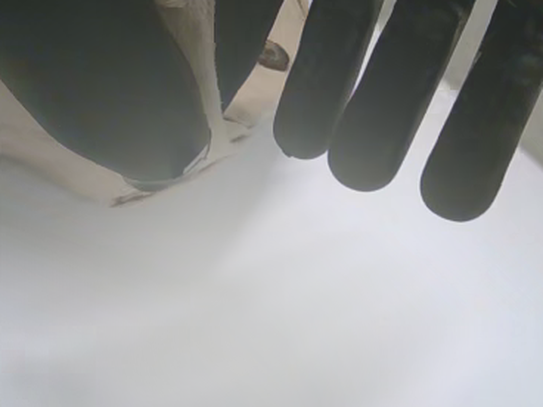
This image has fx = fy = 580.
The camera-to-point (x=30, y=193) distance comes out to 21.7 centimetres.
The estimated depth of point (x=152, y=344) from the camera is 19.6 centimetres.
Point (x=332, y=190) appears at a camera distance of 32.2 centimetres.
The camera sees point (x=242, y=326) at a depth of 22.0 centimetres.
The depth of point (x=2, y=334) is 17.3 centimetres.
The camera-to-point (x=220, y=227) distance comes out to 25.4 centimetres.
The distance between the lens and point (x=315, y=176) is 32.3 centimetres.
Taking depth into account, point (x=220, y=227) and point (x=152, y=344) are 7.1 centimetres apart.
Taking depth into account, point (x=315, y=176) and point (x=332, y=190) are 1.3 centimetres apart.
